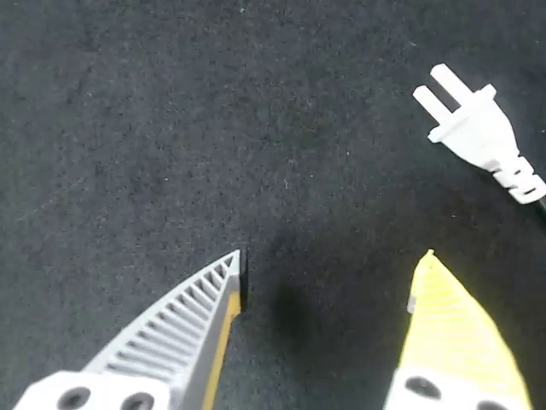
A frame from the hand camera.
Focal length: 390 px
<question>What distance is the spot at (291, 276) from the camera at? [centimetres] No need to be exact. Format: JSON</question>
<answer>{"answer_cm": 14}</answer>
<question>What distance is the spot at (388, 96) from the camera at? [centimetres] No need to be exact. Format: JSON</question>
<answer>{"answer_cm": 14}</answer>
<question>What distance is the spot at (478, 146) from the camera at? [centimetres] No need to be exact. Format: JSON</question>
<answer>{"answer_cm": 13}</answer>
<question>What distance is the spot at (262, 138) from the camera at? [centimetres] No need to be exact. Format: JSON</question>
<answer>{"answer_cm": 15}</answer>
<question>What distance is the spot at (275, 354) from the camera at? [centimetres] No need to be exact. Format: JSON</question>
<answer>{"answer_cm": 13}</answer>
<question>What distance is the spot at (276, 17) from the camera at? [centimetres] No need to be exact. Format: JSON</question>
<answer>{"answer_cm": 15}</answer>
